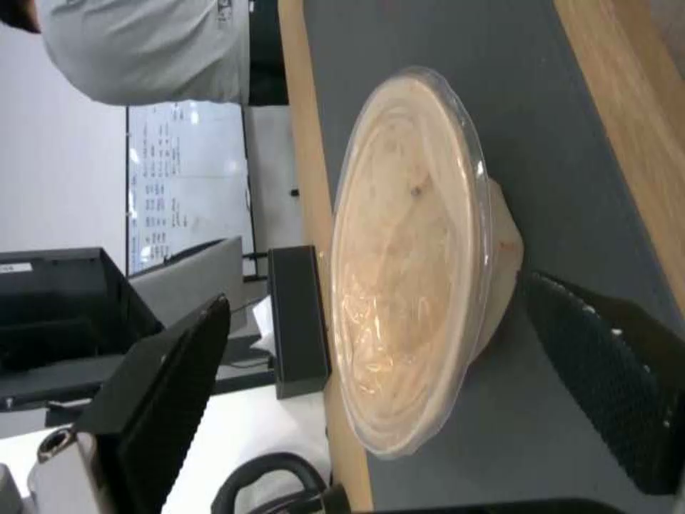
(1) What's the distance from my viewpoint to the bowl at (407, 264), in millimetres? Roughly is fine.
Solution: 230 millimetres
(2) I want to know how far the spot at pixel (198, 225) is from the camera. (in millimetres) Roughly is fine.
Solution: 2780 millimetres
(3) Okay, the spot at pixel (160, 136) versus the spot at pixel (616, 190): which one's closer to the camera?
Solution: the spot at pixel (616, 190)
